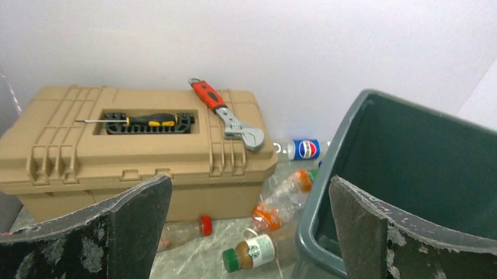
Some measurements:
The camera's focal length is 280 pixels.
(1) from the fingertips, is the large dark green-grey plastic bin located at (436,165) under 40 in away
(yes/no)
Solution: Yes.
